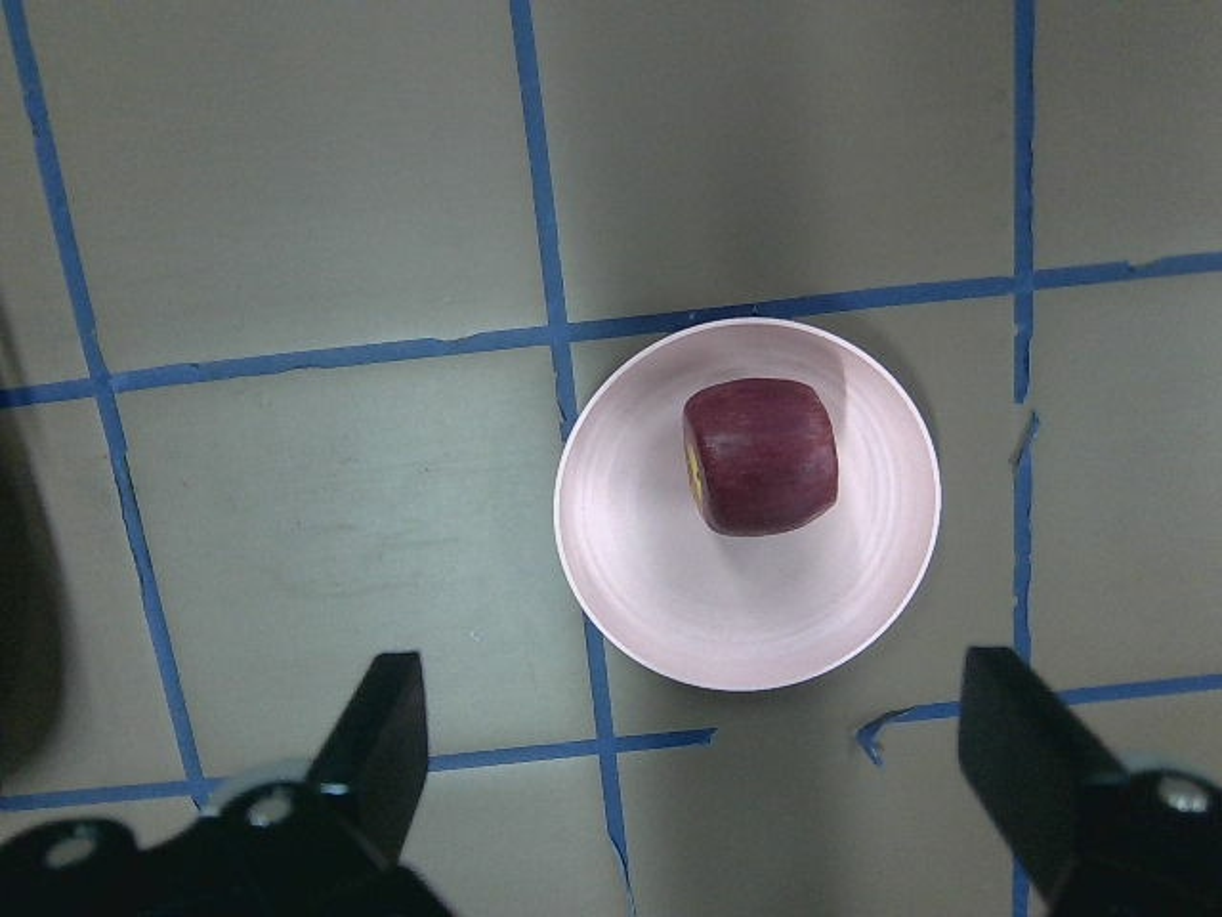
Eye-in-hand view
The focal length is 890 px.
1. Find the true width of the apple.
3 inches
